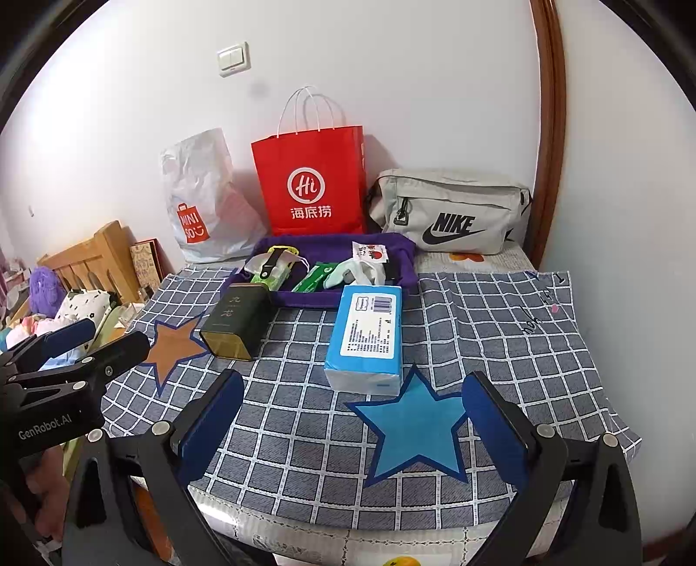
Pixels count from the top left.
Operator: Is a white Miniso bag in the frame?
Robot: yes
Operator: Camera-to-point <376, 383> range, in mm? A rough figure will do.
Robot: The camera sees point <376, 383> at a depth of 307 mm.
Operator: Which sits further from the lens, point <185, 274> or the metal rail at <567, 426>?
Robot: This image doesn't seem to have a metal rail in it.
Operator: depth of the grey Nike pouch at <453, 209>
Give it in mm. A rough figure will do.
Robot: The picture puts the grey Nike pouch at <453, 209> at a depth of 520 mm.
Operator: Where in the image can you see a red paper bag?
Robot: <311, 179>
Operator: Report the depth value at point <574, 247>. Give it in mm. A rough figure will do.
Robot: Point <574, 247> has a depth from the camera of 484 mm.
